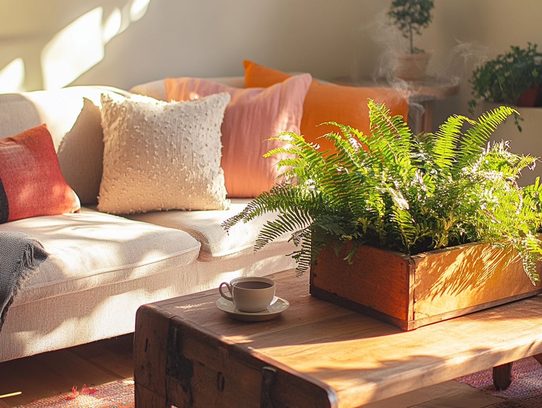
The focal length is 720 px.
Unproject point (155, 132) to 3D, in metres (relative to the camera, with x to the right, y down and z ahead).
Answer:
(-0.42, -0.26, 2.60)

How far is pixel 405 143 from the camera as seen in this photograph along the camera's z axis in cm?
159

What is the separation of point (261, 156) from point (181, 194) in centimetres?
38

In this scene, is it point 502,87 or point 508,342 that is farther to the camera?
point 502,87

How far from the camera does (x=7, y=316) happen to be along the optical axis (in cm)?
196

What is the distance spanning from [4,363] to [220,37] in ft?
6.41

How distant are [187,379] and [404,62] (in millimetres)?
2663

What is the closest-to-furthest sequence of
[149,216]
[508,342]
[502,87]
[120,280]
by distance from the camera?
1. [508,342]
2. [120,280]
3. [149,216]
4. [502,87]

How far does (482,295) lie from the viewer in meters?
1.57

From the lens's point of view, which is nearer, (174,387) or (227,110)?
(174,387)

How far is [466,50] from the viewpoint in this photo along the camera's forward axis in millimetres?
4043

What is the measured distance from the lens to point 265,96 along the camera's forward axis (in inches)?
116

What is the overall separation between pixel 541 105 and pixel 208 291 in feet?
8.15

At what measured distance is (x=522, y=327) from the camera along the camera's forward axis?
1476mm

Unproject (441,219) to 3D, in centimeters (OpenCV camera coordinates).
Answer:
(35, 3, 147)

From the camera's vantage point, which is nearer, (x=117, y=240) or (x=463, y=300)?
(x=463, y=300)

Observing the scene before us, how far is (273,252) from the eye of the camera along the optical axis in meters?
2.62

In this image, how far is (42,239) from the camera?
2.16m

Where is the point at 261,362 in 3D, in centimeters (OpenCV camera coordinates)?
(-2, 29, 130)

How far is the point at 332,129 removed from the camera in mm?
2967

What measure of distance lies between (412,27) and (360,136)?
93.4 inches

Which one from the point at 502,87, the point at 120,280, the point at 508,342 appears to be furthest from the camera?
the point at 502,87

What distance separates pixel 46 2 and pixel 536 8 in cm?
239
